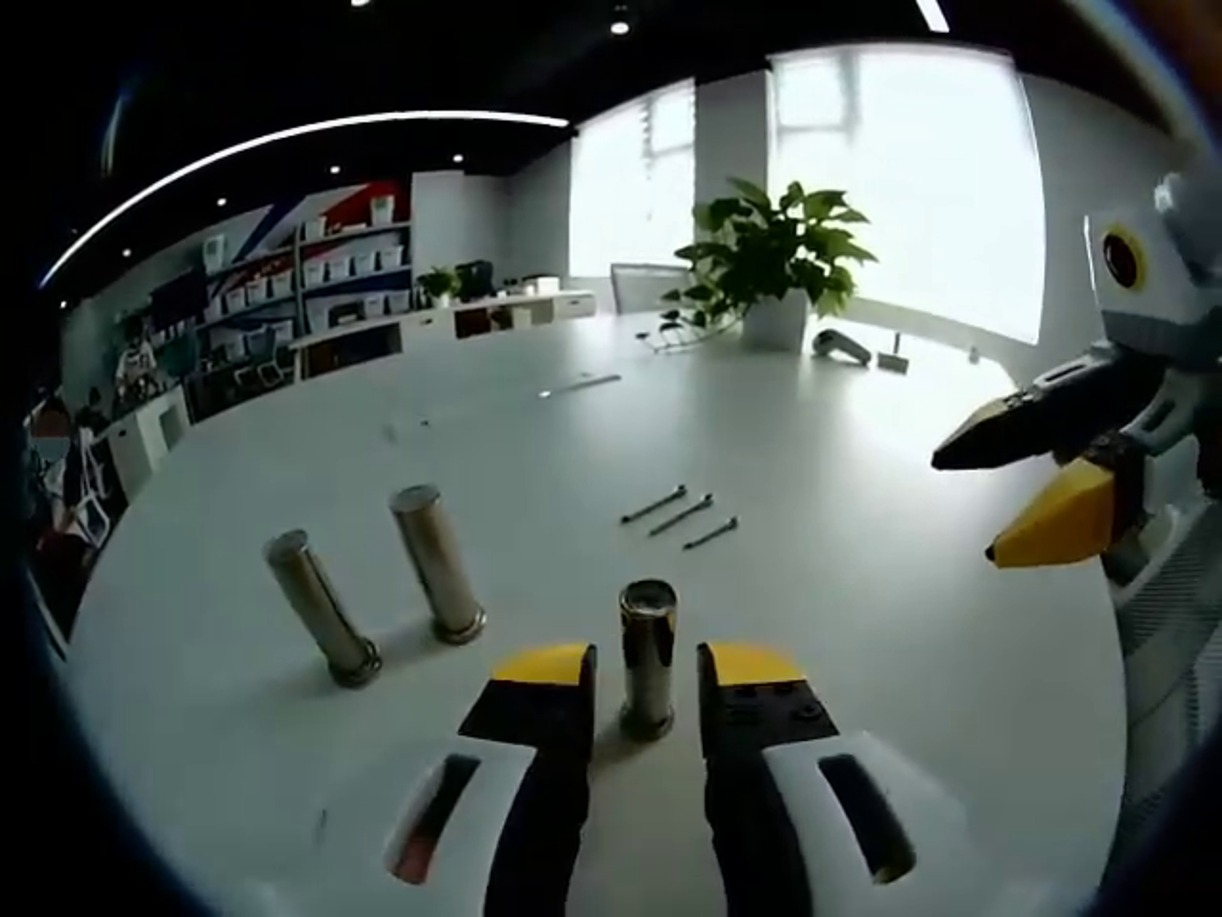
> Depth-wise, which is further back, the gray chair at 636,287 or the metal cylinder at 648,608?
the gray chair
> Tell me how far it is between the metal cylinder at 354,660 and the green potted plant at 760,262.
approximately 31.2 inches
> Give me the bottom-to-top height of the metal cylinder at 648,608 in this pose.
approximately 2.5 inches
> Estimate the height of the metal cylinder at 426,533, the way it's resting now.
approximately 2.6 inches
